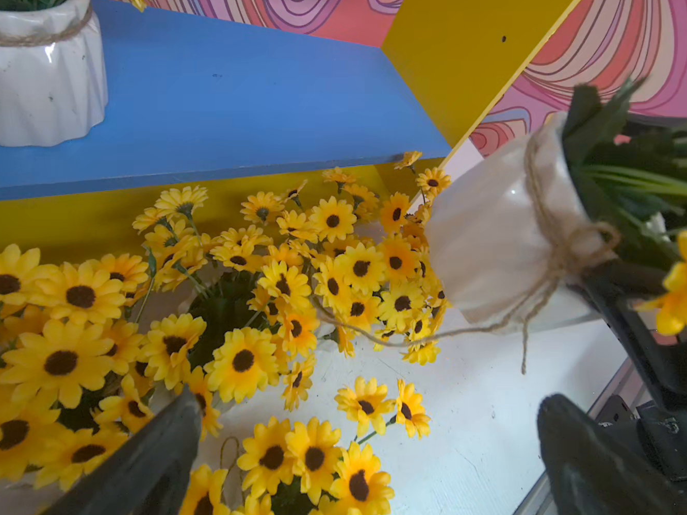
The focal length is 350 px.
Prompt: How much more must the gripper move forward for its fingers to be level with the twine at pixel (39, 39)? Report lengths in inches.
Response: That'd be 5.4 in.

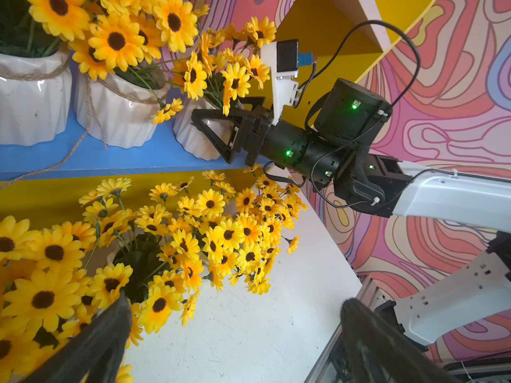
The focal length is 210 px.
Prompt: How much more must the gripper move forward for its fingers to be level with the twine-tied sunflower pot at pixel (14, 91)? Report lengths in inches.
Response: That'd be 4.4 in.

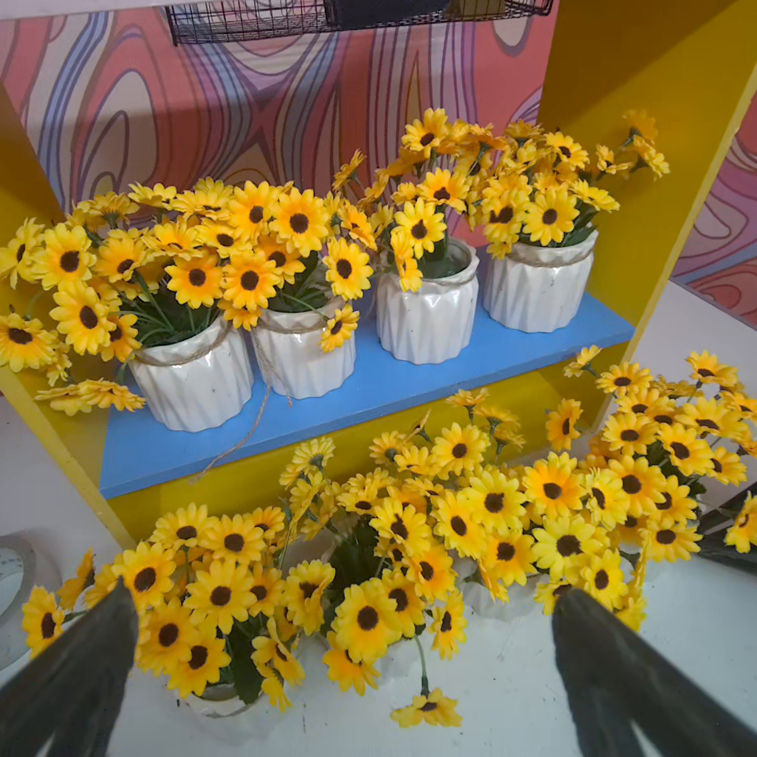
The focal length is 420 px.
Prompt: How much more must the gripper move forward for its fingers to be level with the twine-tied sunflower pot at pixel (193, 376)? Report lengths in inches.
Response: That'd be 8.5 in.

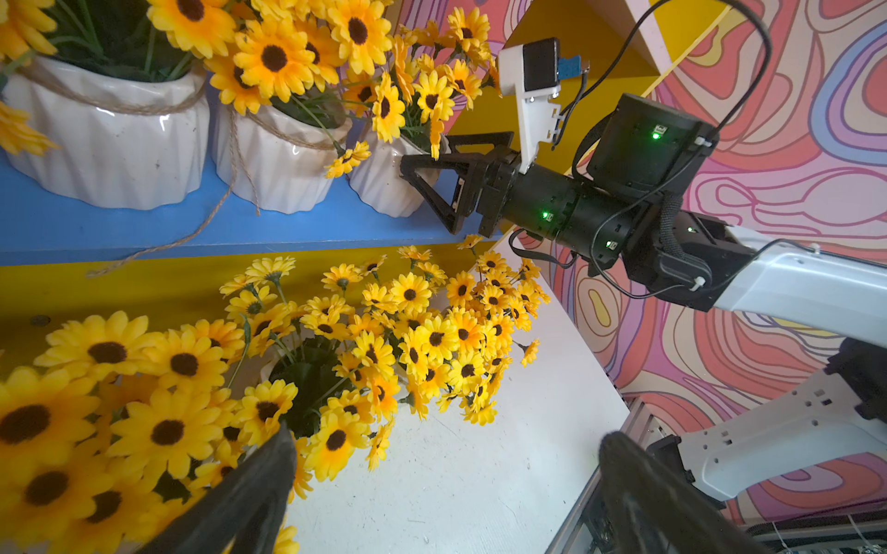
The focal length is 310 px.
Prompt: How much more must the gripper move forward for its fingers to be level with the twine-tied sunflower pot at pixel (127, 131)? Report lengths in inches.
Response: That'd be 4.4 in.

